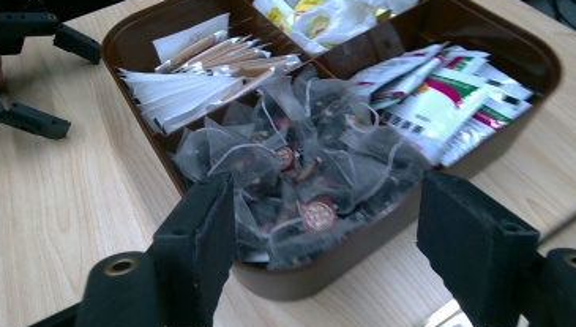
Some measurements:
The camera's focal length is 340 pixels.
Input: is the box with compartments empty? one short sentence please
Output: no, its compartments are full of packets and pouches.
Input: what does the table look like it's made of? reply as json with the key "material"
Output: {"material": "wood"}
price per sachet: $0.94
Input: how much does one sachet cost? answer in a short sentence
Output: one sachet costs $0.94.
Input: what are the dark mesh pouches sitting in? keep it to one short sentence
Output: they're in a compartment of the brown tray.
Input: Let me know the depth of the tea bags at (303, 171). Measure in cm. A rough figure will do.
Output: 20 cm.
